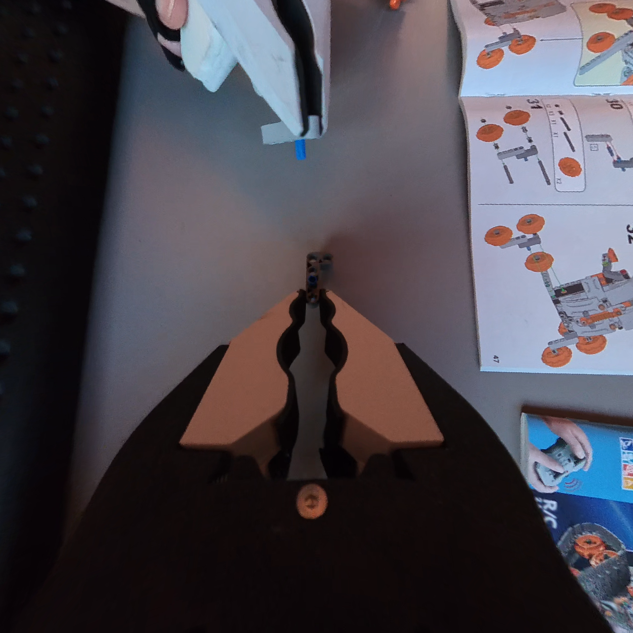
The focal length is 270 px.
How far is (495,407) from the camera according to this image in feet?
0.486

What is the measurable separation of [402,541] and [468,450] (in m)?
0.028

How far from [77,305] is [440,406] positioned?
19.9cm

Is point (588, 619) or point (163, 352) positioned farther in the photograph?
point (163, 352)

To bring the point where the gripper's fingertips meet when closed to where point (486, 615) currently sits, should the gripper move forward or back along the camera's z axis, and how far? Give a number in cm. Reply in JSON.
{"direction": "back", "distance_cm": 11.5}

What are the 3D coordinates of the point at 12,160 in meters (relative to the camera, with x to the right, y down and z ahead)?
(-0.186, -0.095, 0.162)

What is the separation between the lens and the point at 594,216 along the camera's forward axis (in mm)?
163

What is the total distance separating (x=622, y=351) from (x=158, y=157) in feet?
1.024

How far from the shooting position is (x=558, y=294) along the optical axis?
6.17 inches

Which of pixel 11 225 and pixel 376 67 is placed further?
pixel 376 67

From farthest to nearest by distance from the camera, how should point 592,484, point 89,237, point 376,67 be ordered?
1. point 376,67
2. point 89,237
3. point 592,484

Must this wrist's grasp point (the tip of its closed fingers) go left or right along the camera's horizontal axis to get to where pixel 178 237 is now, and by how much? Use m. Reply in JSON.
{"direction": "left", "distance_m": 0.088}

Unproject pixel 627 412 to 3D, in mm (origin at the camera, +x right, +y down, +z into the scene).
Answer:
(170, 52, 145)

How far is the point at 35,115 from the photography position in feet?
0.550

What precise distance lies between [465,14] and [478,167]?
11.5 centimetres

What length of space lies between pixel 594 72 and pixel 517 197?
0.335 ft

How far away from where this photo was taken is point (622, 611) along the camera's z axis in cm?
12.7

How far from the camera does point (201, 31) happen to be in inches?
4.42

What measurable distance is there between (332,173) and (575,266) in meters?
0.159

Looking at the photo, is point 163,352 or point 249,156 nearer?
point 163,352

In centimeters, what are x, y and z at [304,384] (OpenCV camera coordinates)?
(-0.7, 4.0, 15.4)

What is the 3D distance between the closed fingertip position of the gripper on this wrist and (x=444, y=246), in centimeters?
8.8

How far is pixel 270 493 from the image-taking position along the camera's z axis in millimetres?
51

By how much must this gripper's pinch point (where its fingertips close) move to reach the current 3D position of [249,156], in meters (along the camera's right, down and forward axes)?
(-0.045, -0.097, 0.029)

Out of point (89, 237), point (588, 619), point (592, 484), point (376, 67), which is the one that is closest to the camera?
point (588, 619)

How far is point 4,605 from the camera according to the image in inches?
4.72

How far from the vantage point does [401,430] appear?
6.7 cm
